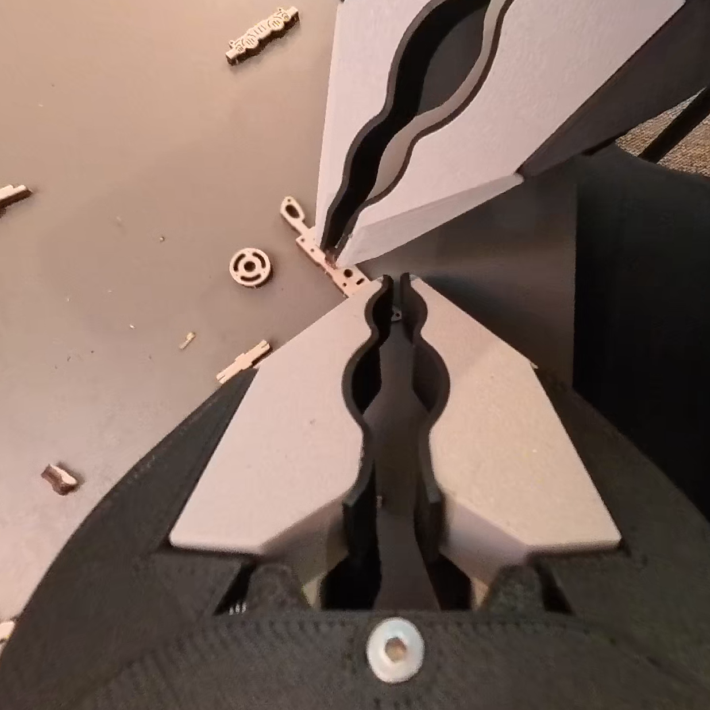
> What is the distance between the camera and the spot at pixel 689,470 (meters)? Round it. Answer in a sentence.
The camera is separated from the spot at pixel 689,470 by 0.14 m.
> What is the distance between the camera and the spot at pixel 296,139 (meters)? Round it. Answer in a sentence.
The camera is separated from the spot at pixel 296,139 by 0.16 m.
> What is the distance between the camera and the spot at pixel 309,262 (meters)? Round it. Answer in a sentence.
The camera is separated from the spot at pixel 309,262 by 0.16 m.
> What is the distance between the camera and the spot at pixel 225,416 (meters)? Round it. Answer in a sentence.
The camera is separated from the spot at pixel 225,416 by 0.09 m.
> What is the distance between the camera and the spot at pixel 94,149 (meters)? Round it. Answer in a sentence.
The camera is separated from the spot at pixel 94,149 by 0.17 m.
